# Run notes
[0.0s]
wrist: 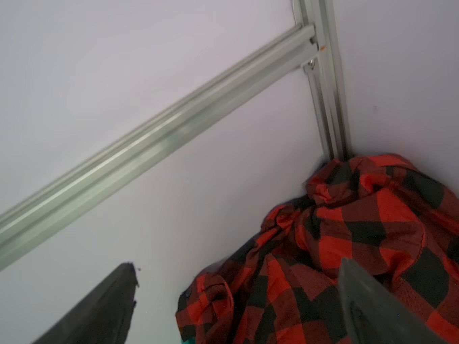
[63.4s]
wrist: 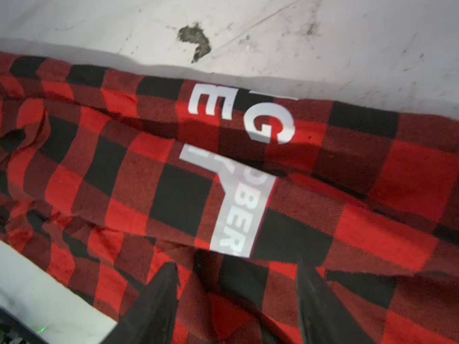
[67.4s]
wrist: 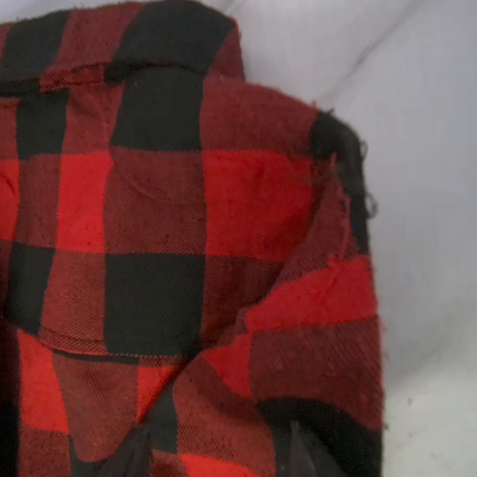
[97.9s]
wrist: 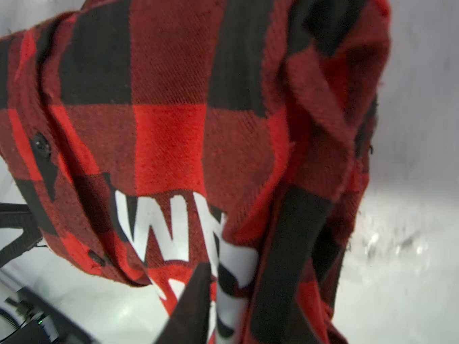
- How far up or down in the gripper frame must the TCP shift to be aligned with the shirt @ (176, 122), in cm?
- 5.6 cm up
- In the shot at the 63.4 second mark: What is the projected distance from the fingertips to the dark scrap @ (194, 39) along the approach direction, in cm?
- 13.6 cm
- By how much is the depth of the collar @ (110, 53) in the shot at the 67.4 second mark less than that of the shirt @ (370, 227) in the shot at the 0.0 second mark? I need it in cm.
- 15.5 cm
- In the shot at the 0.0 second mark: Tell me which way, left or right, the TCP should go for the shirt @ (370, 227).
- Right
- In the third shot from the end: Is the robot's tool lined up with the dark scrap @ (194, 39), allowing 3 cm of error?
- Nope
